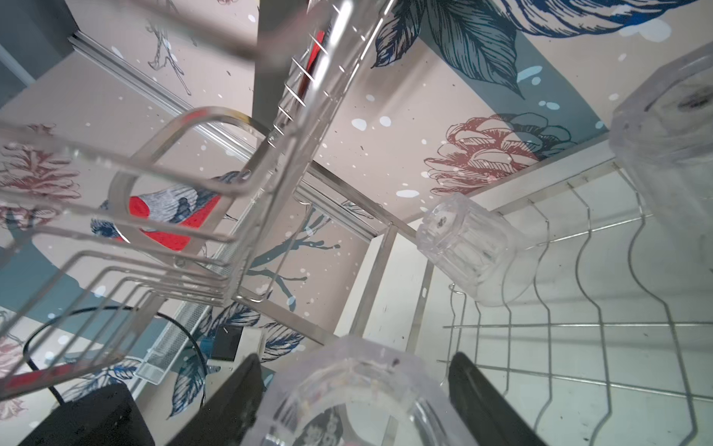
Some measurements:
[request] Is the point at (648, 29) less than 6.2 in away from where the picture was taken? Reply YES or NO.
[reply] NO
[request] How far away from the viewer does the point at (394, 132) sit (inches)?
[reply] 19.9
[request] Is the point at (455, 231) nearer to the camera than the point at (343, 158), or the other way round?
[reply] point at (455, 231)
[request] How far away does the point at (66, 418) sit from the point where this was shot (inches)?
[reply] 7.7
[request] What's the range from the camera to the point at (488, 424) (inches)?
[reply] 2.7
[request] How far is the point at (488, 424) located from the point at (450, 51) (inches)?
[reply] 15.8
